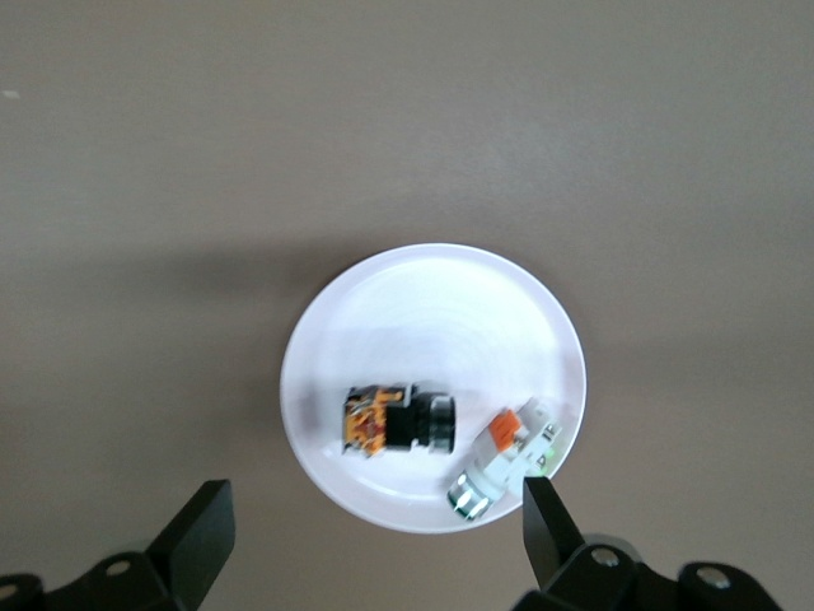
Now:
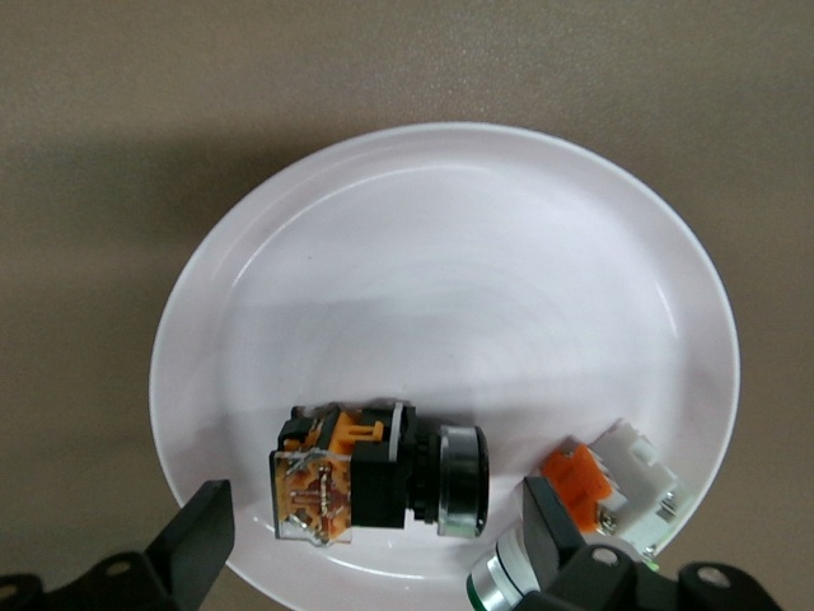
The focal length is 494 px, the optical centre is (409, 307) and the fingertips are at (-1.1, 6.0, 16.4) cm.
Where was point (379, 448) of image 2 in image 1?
[399, 403]
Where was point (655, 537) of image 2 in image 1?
[543, 449]
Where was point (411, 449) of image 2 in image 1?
[416, 404]
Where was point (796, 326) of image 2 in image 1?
[617, 348]
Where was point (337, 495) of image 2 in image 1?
[378, 427]
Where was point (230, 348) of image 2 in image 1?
[320, 352]
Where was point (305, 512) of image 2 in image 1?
[359, 438]
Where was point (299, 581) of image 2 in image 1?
[349, 493]
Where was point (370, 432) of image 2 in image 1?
[394, 396]
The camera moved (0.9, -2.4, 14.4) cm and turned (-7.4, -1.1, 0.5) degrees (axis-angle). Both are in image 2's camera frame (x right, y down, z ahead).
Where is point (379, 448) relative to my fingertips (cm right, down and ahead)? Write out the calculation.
Same point in image 1: (399, 403)
Lens distortion: small
With the camera's turn undone = (399, 403) rotated by (7.4, 1.1, -0.5) degrees = (409, 338)
Parallax in y = 338 - 448 = -110 px
Pixels from centre = 338 - 307 = 31 px
Depth = (focal length * move down - pixels from centre * move ahead) / parallax = (494 * (-2.4) - 31 * 14.4) / (-110) = (-1185.6 - 446.4) / (-110) = -1632 / (-110) = 14.8 cm
Right of the camera = (x - centre x) * depth / focal length = (379 - 409) * 14.8 / 494 = -0.9 cm
Down from the camera = (y - centre y) * depth / focal length = (448 - 307) * 14.8 / 494 = 4.2 cm
From the fingertips = (right, down, depth) - fingertips = (-0.9, 4.2, 14.8) - (-1.1, 6.0, 16.4) = (0.2, -1.8, -1.6) cm
Would closing now pinch that exact spot? no
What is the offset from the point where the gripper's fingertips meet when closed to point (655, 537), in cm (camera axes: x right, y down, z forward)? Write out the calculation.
Same point in image 1: (543, 449)
Lens distortion: small
With the camera's turn undone = (543, 449) rotated by (7.4, 1.1, -0.5) degrees = (550, 381)
Parallax in y = 381 - 537 = -156 px
Pixels from centre = 381 - 307 = 74 px
Depth = (focal length * move down - pixels from centre * move ahead) / parallax = (494 * (-2.4) - 74 * 14.4) / (-156) = (-1185.6 - 1065.6) / (-156) = -2251.2 / (-156) = 14.4 cm
Right of the camera = (x - centre x) * depth / focal length = (655 - 409) * 14.4 / 494 = 7.2 cm
Down from the camera = (y - centre y) * depth / focal length = (537 - 307) * 14.4 / 494 = 6.7 cm
From the fingertips = (right, down, depth) - fingertips = (7.2, 6.7, 14.4) - (-1.1, 6.0, 16.4) = (8.3, 0.7, -2.0) cm
Would closing now pinch that exact spot? no
